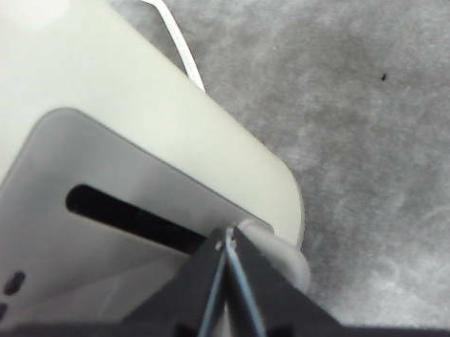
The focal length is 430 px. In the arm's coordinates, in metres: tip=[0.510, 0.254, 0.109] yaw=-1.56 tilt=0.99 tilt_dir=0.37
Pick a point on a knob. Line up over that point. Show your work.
Knob: at (285, 260)
Going straight down, the gripper lands at: (318, 312)
Error right in the picture ≈ 0.006 m (measured in the arm's xy plane; from this camera angle, the point appears left of the landing spot)
Error up in the picture ≈ 0.007 m
Picture right, in the arm's axes = (cos(yaw), sin(yaw)) = (cos(-1.56), sin(-1.56)) = (0.011, -1.000)
Picture up, in the arm's axes = (-sin(yaw), cos(yaw)) = (1.000, 0.011)
Move = error right × picture right + error up × picture up = 0.006 × (0.011, -1.000) + 0.007 × (1.000, 0.011) = (0.007, -0.006) m
Goal = tip + move = (0.510, 0.254) + (0.007, -0.006) = (0.517, 0.248) m
Length of the move = √(0.007² + (-0.006)²) = 0.009 m
Lined up already (within 0.02 m)? 0.009 < 0.02, so yes
